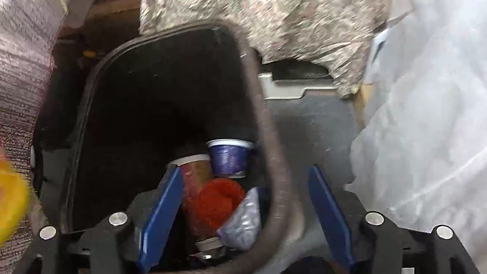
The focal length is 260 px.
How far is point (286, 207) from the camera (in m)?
0.163
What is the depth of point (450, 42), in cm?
20.5
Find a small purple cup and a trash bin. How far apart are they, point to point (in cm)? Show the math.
Small purple cup: at (228, 153), depth ≈ 46.9 cm
Trash bin: at (179, 88), depth ≈ 39.1 cm
Offset across the image ≈ 13.5 cm
Depth offset = 46.9 − 39.1 = 7.8 cm
Total distance = √(offset across the image² + depth offset²) = √(13.5² + 7.8²) = 15.6 cm
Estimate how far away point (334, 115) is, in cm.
82.9
